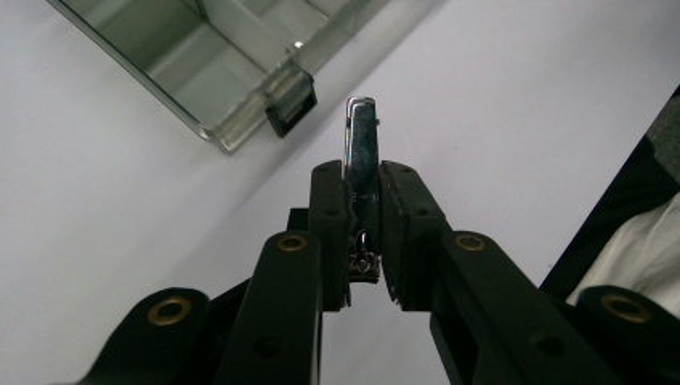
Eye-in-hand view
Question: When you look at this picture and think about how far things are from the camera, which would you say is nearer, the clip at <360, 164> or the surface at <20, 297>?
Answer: The nearer one is the clip at <360, 164>.

